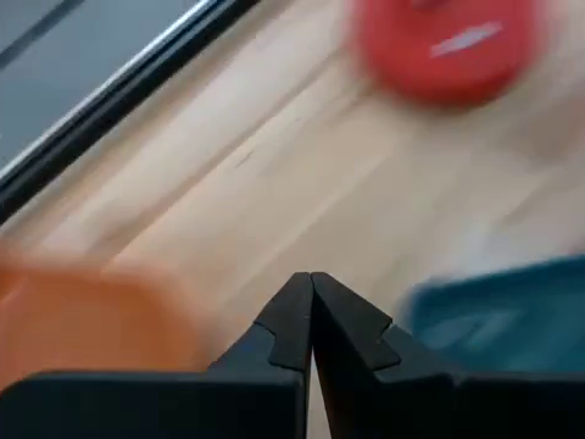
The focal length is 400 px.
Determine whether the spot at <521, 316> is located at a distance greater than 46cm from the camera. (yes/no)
no
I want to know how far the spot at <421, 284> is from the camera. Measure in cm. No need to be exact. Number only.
26
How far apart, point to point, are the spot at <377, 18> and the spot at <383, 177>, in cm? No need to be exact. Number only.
12
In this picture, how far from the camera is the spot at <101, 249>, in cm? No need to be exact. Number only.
30
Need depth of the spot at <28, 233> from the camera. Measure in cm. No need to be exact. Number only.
31
